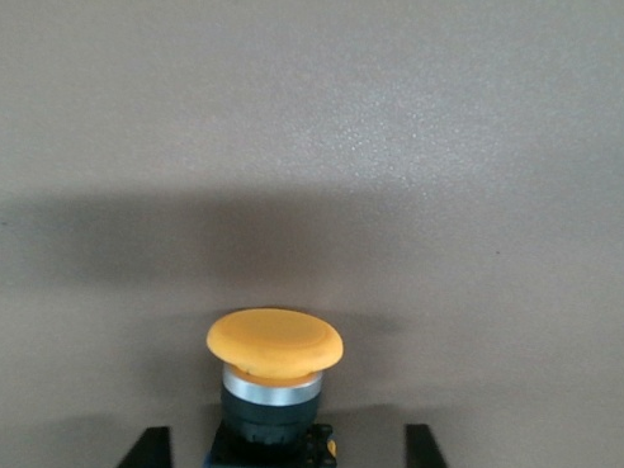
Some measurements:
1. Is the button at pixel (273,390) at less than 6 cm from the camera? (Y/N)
N.
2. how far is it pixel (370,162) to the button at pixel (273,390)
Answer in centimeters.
7.3 cm.
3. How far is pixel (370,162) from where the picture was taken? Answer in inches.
5.9 in.
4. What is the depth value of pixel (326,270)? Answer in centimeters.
15.4 cm.
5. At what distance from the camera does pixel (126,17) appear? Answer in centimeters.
14.4 cm.
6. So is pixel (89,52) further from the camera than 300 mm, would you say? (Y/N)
N.
